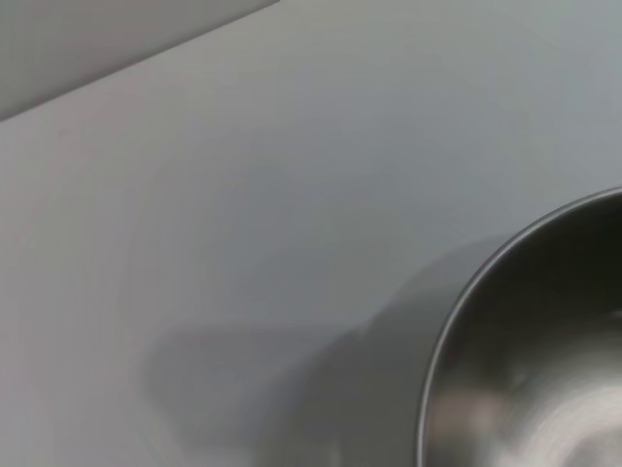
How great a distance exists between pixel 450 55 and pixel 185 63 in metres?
0.173

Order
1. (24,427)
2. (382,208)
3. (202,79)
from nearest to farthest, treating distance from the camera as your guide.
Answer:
(24,427), (382,208), (202,79)

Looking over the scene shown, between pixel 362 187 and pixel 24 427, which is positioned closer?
pixel 24 427

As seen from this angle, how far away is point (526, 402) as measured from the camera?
0.839 ft

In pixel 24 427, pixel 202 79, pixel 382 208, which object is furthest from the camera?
pixel 202 79

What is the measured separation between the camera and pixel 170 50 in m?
0.399

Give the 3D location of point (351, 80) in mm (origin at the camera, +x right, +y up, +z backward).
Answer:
(30, 99, -379)

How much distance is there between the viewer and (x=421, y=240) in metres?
0.315

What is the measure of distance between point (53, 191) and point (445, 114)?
236 mm

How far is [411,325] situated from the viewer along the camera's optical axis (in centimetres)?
29.1

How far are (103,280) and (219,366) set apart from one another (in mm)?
81

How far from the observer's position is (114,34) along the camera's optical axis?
1.197 ft

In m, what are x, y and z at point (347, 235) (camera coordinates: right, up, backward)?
(0.023, 0.000, -0.319)

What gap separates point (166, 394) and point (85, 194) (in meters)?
0.133

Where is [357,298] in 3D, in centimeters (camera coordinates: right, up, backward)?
(2.7, -3.2, -30.0)

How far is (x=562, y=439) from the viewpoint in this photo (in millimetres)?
256

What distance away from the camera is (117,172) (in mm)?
350

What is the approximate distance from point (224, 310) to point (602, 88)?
263 millimetres

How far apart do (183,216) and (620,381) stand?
0.230 meters

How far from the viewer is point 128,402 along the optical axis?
279 millimetres

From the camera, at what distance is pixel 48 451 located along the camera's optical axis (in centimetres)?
26.9

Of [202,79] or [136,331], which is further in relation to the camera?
[202,79]

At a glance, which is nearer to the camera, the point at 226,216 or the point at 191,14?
the point at 226,216
